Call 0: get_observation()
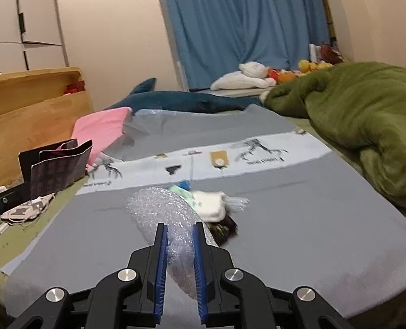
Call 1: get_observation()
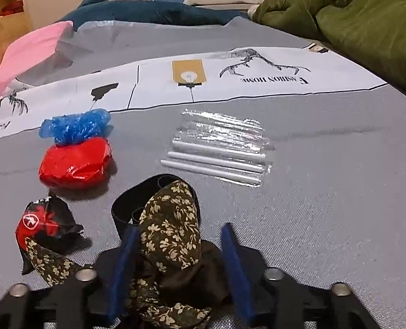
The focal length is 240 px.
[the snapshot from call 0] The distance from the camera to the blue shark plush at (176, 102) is 142.4cm.
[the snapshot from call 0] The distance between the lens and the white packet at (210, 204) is 47.2cm.
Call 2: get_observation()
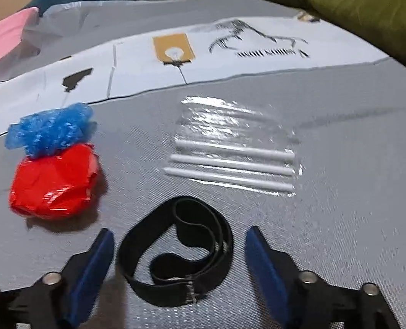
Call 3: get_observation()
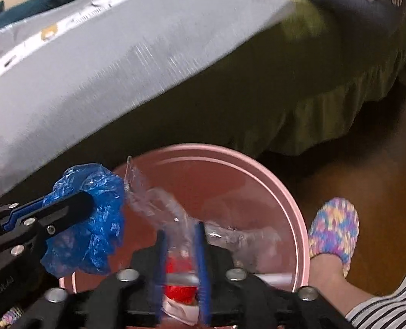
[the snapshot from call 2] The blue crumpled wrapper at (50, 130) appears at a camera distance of 15.4cm.
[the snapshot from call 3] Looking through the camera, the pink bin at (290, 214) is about 20.2cm away.
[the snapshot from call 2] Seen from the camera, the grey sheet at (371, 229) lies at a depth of 11.9cm.
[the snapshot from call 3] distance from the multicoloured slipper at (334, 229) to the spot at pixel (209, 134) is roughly 26.6cm
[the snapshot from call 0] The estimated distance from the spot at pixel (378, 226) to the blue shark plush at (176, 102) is 129.0cm.
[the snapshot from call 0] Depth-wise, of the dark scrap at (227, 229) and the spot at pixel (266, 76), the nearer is the dark scrap at (227, 229).
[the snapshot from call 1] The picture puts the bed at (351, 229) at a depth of 14.0cm.
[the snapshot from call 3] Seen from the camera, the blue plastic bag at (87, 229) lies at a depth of 13.4cm.
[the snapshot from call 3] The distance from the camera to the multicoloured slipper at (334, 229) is 34.5cm.
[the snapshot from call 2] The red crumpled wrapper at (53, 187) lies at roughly 12.9cm from the camera.
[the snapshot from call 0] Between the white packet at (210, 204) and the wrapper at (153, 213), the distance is 34.1cm.
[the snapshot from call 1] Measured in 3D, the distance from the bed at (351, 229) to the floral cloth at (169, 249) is 12.8cm.
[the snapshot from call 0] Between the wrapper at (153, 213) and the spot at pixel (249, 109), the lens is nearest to the wrapper at (153, 213).
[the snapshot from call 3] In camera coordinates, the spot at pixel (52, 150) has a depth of 21.3cm.
